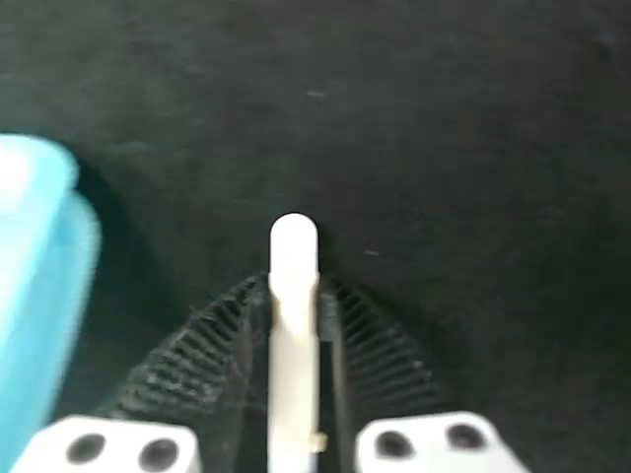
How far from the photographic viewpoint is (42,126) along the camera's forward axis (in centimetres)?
11.9

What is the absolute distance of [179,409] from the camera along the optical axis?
0.085m

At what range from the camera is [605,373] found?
12.3cm

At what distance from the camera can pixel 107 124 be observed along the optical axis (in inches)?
4.61

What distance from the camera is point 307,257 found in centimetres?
12.0

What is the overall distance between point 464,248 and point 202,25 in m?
0.087

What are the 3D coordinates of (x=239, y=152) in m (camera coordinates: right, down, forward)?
(-0.022, -0.022, 0.116)

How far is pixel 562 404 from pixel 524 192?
0.063 m

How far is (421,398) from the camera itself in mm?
88

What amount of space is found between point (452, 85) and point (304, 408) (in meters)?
0.097

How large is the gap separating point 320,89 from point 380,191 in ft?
0.098

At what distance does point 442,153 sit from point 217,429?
81 mm

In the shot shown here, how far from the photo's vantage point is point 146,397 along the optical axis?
0.286 feet

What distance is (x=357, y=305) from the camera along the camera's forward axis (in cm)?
11.3

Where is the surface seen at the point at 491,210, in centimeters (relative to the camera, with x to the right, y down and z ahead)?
(4.3, -0.7, 11.5)

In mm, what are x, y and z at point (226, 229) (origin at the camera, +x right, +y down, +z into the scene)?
(-27, -2, 121)

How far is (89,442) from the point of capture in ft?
0.248

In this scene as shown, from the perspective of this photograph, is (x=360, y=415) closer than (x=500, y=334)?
Yes

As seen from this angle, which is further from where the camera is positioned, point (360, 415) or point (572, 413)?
point (572, 413)

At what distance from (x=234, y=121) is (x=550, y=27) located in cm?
7.9
